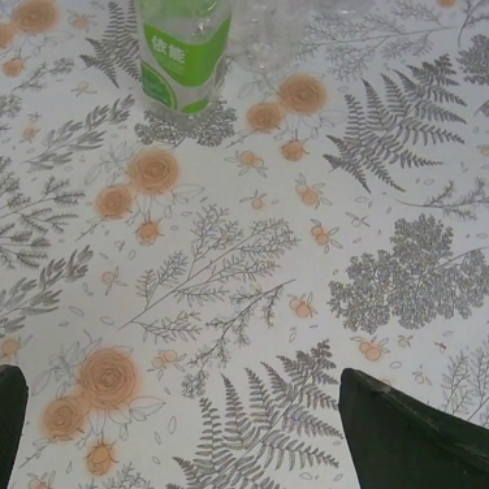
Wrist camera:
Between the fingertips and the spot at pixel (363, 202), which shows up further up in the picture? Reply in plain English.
In the picture, the spot at pixel (363, 202) appears further up.

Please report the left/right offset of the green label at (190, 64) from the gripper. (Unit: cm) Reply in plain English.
About 0.5 cm right, I think.

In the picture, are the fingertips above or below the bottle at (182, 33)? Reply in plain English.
The fingertips appear below the bottle at (182, 33) in the picture.

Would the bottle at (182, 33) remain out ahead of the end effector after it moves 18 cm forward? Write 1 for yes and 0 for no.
1

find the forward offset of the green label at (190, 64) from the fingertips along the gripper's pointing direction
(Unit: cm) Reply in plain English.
28.2 cm along the approach axis.

